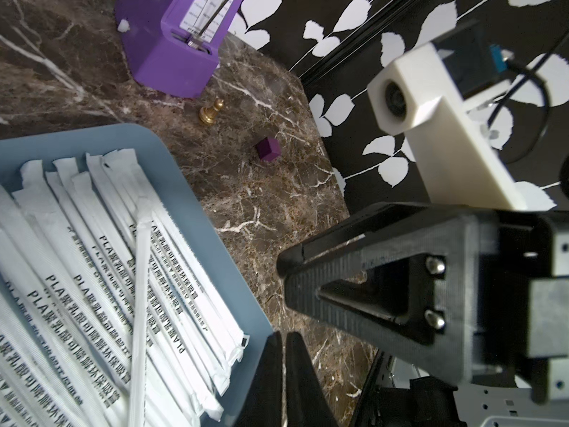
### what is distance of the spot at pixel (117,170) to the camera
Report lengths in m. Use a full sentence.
In camera coordinates, the spot at pixel (117,170) has a depth of 0.223 metres.

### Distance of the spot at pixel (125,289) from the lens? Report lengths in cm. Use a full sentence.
From the viewpoint of this photo, the spot at pixel (125,289) is 20.2 centimetres away.

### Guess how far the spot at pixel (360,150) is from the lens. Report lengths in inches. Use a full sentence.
Along the camera's viewing axis, the spot at pixel (360,150) is 26.8 inches out.

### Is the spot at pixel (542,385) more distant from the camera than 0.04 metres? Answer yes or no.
Yes.

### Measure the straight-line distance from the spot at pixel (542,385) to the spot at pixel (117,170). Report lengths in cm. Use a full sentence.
The spot at pixel (542,385) and the spot at pixel (117,170) sit about 29.5 centimetres from each other.

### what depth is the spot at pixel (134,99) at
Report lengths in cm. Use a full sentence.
From the viewpoint of this photo, the spot at pixel (134,99) is 26.9 centimetres away.

